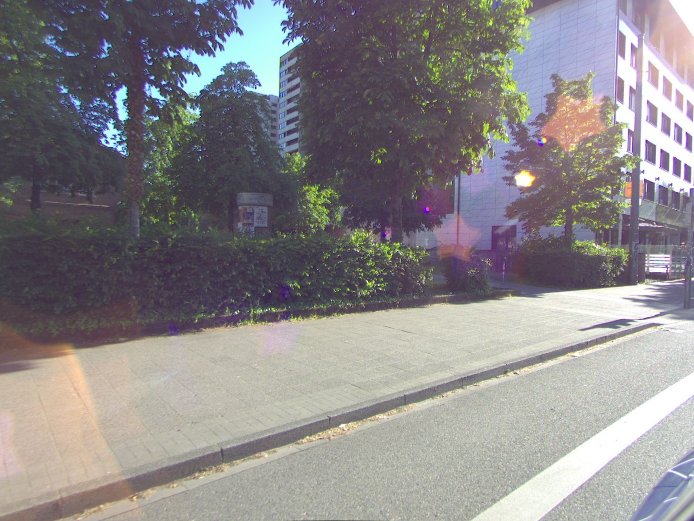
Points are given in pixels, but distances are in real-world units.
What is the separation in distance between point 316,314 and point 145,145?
443cm

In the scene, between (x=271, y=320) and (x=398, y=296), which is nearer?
(x=271, y=320)

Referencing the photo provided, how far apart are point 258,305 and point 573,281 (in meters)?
15.4

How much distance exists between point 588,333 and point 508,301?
13.5 ft

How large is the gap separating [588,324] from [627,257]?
16359 mm

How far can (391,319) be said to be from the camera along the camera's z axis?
8.38 meters

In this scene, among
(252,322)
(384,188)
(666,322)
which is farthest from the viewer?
(384,188)

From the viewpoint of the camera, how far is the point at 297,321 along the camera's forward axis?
7908 mm

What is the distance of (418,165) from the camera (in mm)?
14692

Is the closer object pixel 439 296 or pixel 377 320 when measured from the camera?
pixel 377 320

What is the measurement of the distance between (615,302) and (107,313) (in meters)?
13.2

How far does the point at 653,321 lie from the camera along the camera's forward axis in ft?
31.3

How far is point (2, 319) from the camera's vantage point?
5538 millimetres

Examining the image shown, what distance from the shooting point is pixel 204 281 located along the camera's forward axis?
288 inches

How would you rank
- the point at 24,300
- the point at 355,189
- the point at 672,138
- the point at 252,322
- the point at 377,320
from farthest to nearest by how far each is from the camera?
the point at 672,138 > the point at 355,189 > the point at 377,320 > the point at 252,322 > the point at 24,300

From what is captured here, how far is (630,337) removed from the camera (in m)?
8.00

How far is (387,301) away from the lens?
33.0 ft

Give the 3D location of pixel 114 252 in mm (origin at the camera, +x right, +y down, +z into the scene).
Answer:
(-3529, -123, 6426)

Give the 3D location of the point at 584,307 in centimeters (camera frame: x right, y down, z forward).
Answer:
(622, 118, 1145)

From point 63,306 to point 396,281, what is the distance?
6879mm

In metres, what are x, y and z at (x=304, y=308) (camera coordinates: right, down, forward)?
(-0.84, 0.91, 8.46)

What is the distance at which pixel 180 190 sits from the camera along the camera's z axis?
19655 mm

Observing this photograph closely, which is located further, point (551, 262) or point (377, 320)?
point (551, 262)
